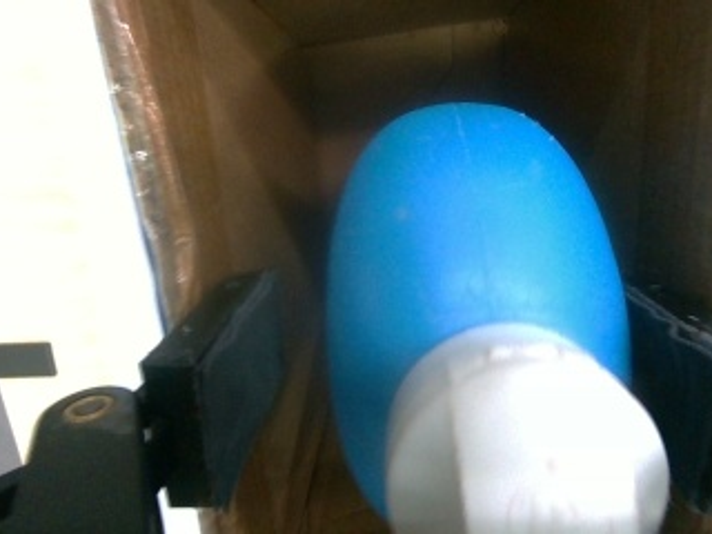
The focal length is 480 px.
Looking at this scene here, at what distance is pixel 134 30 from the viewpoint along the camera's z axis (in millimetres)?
77

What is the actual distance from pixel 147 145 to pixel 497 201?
0.186 ft

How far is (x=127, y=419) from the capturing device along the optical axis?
6.3 centimetres

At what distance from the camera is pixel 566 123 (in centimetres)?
13.1

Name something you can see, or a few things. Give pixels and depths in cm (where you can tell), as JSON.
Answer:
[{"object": "blue bottle", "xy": [475, 256], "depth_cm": 7.1}, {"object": "brown cardboard walls", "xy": [234, 167], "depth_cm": 11.5}, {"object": "white cap", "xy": [526, 443]}]

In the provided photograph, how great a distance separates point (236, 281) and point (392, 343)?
34 mm

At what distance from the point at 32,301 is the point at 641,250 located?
12.26 inches

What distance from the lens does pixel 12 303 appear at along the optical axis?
0.289 m

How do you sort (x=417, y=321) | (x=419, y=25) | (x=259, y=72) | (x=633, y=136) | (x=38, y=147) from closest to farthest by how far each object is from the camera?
(x=417, y=321) → (x=633, y=136) → (x=259, y=72) → (x=419, y=25) → (x=38, y=147)

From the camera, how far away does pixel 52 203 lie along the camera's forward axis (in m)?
0.270

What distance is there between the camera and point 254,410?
8.3 cm

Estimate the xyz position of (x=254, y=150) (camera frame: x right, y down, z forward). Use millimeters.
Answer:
(-26, -31, 130)

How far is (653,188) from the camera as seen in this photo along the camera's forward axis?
0.088m

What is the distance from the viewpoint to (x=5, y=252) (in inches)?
11.08

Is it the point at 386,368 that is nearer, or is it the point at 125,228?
the point at 386,368

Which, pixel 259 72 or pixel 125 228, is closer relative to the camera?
pixel 259 72

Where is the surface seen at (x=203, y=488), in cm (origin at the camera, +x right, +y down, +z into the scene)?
(-2.2, 3.2, 7.0)

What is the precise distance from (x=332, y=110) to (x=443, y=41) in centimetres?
6.1
